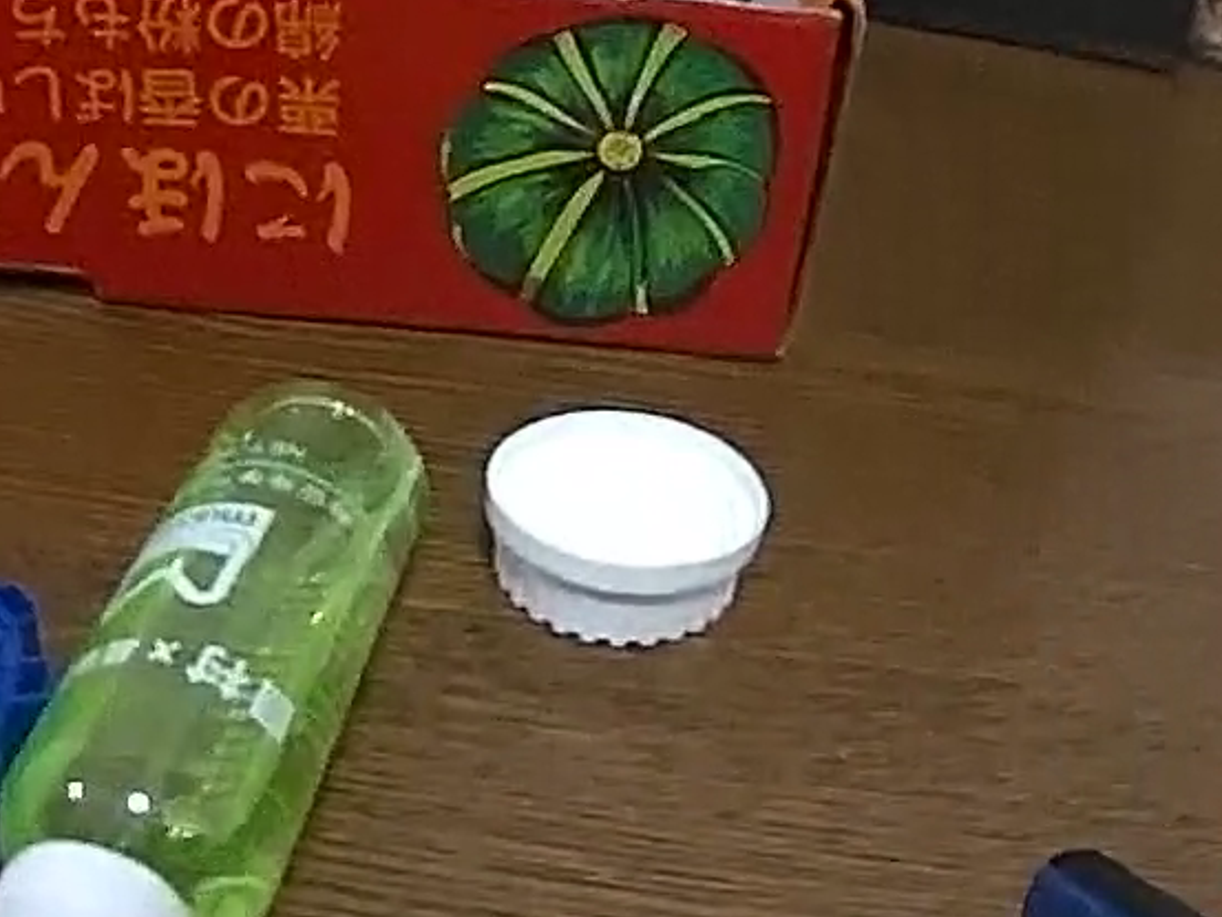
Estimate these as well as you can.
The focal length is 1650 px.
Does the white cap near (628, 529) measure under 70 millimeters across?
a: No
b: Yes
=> b: Yes
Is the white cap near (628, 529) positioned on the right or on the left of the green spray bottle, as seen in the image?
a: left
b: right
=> b: right
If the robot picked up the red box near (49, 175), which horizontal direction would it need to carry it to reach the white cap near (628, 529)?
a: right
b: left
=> a: right
